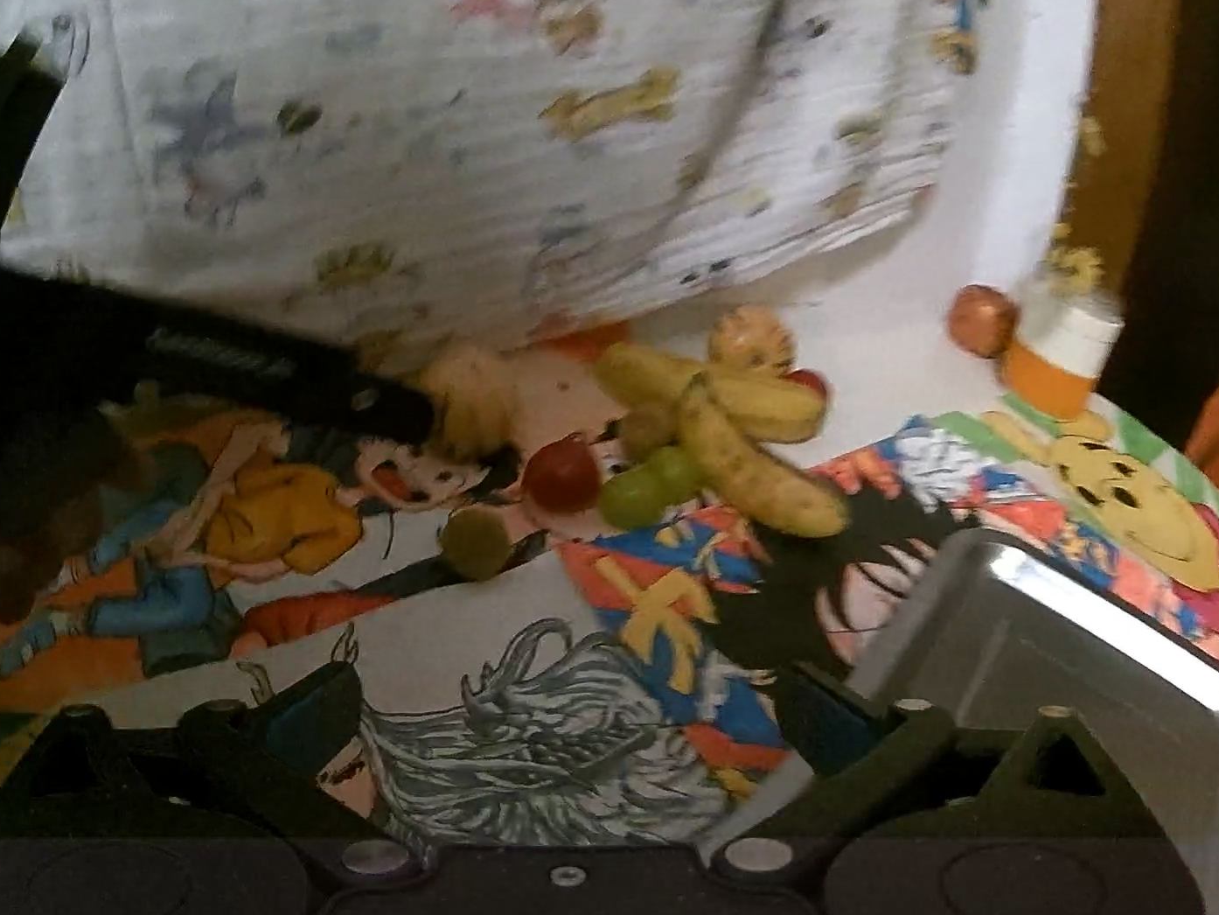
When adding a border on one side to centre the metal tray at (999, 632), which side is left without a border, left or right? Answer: left
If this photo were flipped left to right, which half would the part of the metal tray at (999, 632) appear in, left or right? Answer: left
